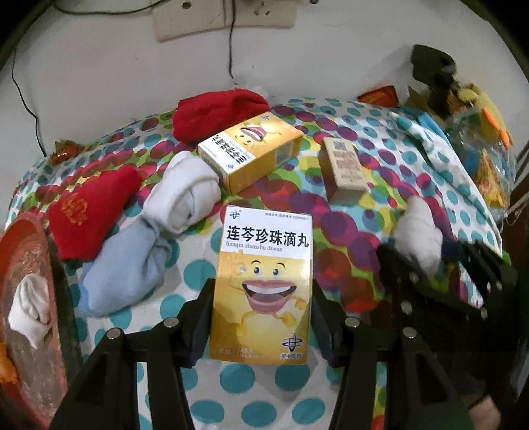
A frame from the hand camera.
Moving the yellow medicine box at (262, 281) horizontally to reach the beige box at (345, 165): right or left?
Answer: Right.
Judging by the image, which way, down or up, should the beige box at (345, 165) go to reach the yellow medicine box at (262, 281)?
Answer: Down.
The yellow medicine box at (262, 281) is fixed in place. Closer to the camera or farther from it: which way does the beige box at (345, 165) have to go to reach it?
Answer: Closer.
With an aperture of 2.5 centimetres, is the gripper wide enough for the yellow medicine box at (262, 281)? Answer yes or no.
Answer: No.
